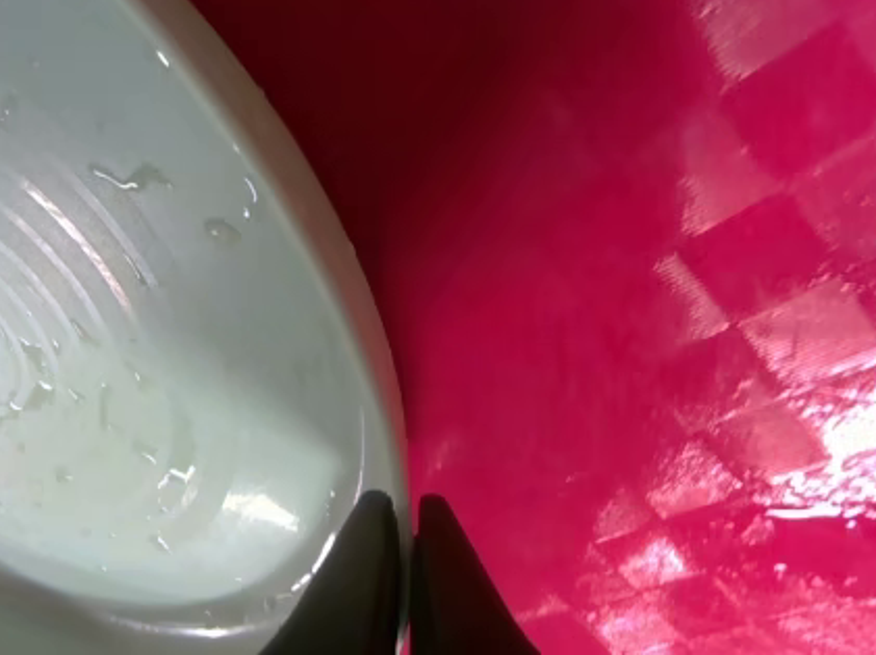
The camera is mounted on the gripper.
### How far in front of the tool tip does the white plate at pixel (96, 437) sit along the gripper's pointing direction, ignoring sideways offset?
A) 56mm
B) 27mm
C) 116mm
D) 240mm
B

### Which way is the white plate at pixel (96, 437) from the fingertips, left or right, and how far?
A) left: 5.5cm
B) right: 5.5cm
A

